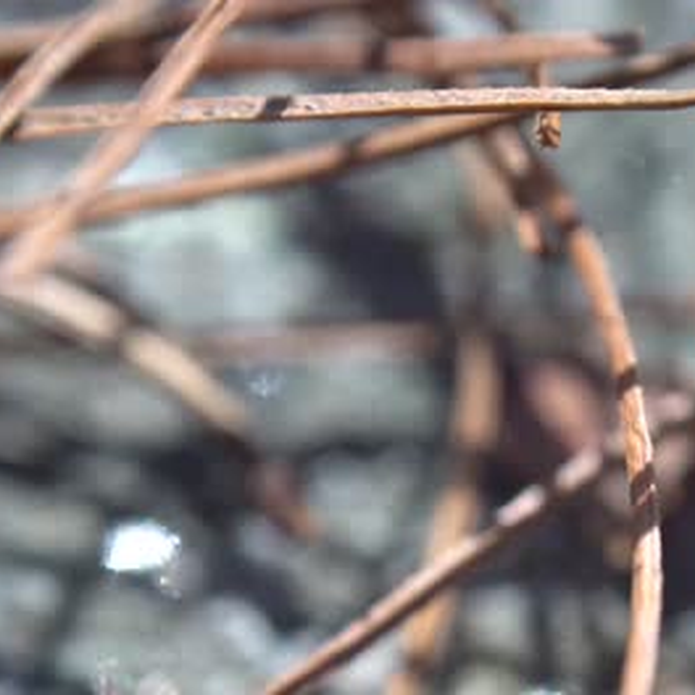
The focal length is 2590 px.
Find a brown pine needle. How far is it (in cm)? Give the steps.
Location: (151, 364)
Edge pixels: (38, 277), (317, 530)
Size in pixels = sqrt((317 - 38)^2 + (530 - 277)^2) = 377 px
Physical size ≈ 1.3 cm
Depth = focal length * physical size / size in pixels = 2590 * 1.3 / 377 = 8.9 cm
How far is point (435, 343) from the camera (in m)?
0.093
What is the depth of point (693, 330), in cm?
9.3
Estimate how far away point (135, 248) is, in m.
0.096
